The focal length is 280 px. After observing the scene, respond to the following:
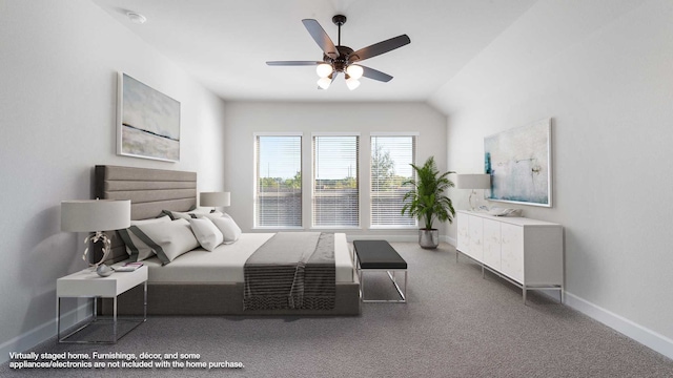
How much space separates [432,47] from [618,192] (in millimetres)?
2426

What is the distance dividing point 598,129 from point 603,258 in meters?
1.17

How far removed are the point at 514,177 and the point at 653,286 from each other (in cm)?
181

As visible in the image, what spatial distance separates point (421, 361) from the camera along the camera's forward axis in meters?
1.96

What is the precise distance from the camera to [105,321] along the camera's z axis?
8.30 ft

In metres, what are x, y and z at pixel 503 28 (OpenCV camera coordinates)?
(1.82, -1.75, 3.05)

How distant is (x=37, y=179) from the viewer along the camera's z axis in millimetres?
2148

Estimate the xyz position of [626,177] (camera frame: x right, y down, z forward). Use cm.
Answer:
(238, -9, 230)

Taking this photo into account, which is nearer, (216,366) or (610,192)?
(216,366)

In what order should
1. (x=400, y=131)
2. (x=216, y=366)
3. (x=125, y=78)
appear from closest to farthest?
1. (x=216, y=366)
2. (x=125, y=78)
3. (x=400, y=131)

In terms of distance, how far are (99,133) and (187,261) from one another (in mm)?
1491

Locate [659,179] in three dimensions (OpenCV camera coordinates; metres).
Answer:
(2.38, -0.07, 2.06)

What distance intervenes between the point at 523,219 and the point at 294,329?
2.80 metres

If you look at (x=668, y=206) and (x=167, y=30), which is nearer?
(x=668, y=206)

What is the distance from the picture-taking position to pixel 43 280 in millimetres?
2217

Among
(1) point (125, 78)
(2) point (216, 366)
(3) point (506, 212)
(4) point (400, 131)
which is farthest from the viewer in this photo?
(4) point (400, 131)

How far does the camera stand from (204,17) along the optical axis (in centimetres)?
282

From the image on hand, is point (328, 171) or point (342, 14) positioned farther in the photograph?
point (328, 171)

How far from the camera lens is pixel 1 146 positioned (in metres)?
1.92

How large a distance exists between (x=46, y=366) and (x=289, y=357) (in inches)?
64.8

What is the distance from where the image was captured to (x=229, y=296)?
2.61 metres

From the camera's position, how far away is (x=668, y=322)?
2006mm

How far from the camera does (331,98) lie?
5457 millimetres
